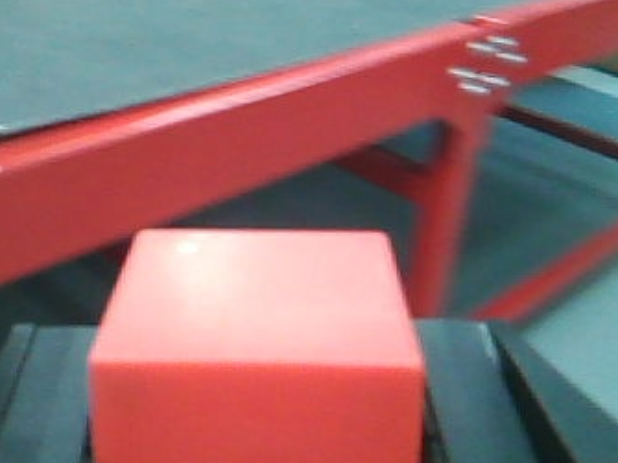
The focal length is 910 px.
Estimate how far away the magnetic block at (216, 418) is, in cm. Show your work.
Real size ≈ 3.4 cm
Endpoints: (91, 418), (423, 418)
Apparent size = 423 - 91 = 332 px
Distance from the camera = focal length × real size / apparent size = 910 × 3.4 / 332 = 9.3 cm
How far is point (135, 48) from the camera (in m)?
0.909
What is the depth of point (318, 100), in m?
0.894
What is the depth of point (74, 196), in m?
0.717
